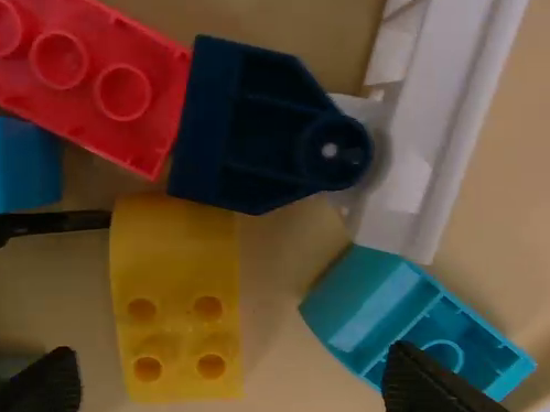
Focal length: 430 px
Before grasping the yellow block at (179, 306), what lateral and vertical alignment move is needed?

Left by 13 mm / up by 4 mm

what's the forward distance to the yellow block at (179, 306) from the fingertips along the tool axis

16 mm

